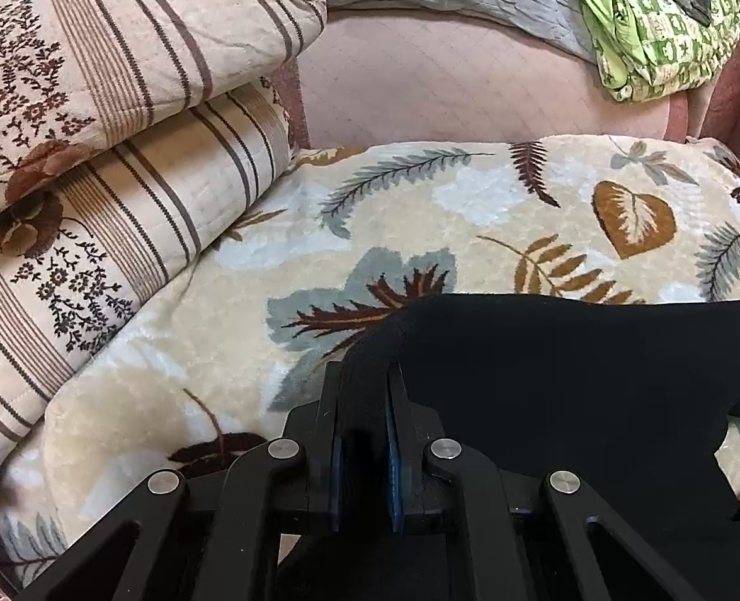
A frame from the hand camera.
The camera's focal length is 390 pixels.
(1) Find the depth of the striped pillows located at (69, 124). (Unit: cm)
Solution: 13.8cm
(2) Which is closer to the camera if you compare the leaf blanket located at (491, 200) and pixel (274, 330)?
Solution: pixel (274, 330)
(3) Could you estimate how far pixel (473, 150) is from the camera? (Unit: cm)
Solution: 45.8cm
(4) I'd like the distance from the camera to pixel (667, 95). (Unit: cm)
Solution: 46.1cm
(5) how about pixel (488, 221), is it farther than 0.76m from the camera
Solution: no
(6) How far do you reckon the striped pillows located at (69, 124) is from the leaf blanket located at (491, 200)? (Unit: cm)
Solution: 35.6cm
